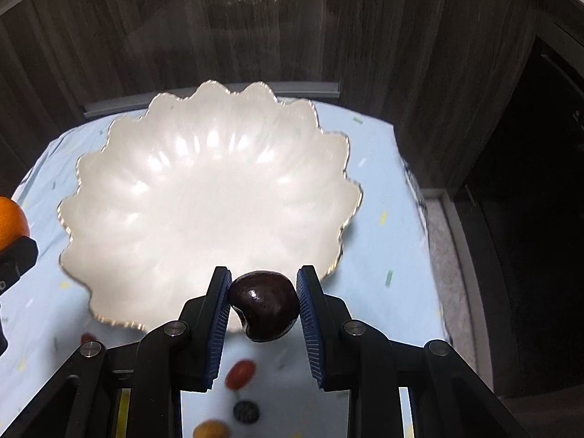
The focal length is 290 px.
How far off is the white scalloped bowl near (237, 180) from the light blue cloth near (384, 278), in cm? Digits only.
18.9
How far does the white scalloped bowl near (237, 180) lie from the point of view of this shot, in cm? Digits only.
32.2
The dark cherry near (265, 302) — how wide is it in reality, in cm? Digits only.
2.5
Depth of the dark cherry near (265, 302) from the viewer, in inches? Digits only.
4.1
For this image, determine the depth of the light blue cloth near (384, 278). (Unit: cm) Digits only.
24.2
